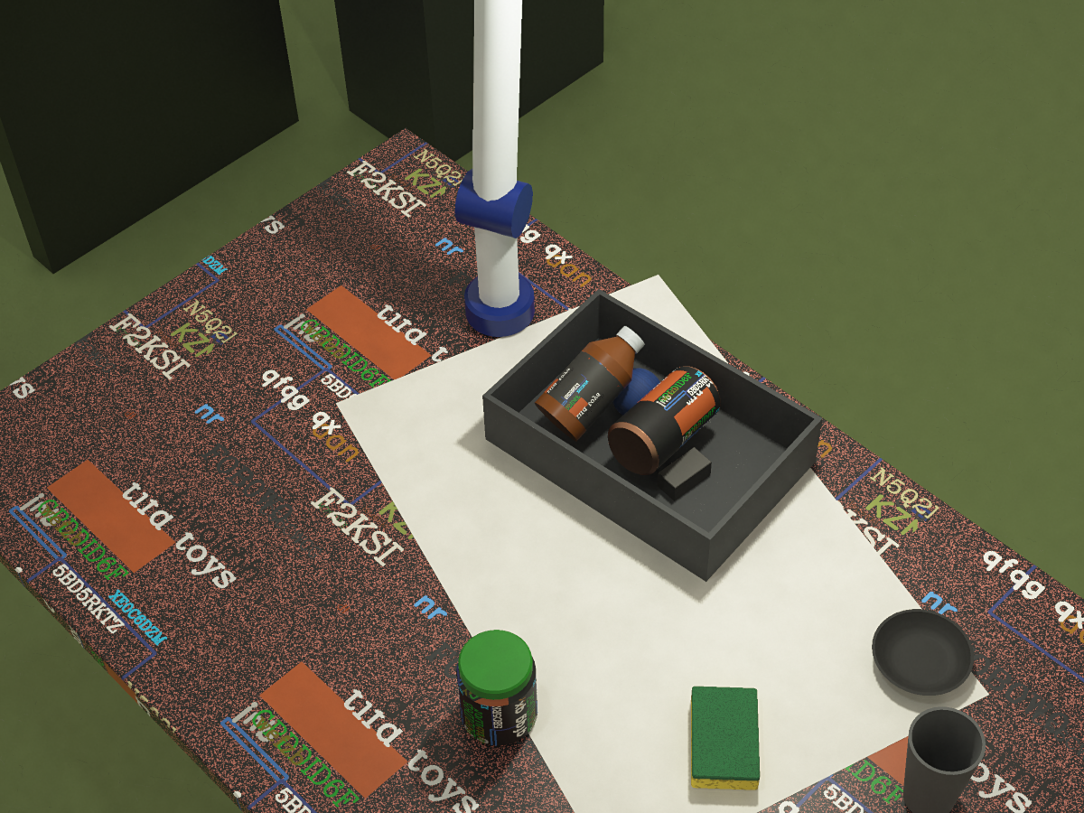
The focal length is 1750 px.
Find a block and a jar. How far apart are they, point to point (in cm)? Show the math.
Block: at (684, 473), depth ≈ 185.2 cm
Jar: at (497, 687), depth ≈ 160.7 cm
Offset across the image ≈ 26.8 cm
Depth offset = 185.2 − 160.7 = 24.5 cm
Straight-line distance = √(offset across the image² + depth offset²) = √(26.8² + 24.5²) = 36.3 cm
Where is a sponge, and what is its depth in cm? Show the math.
Location: (724, 738)
Edge pixels: (725, 687), (725, 788)
Size in pixels = 788 − 687 = 101 px
Actual size ≈ 9.9 cm
Distance = focal length × actual size ÷ size in pixels = 1750 × 9.9 ÷ 101 = 171.5 cm
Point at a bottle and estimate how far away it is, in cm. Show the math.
Location: (591, 383)
Edge pixels: (554, 423), (635, 334)
Size in pixels = √((635 − 554)² + (423 − 334)²) = 120 px
Actual size ≈ 13.1 cm
Distance = focal length × actual size ÷ size in pixels = 1750 × 13.1 ÷ 120 = 191.0 cm
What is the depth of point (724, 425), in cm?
192.3
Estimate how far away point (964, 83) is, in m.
3.55
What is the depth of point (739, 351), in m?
3.10
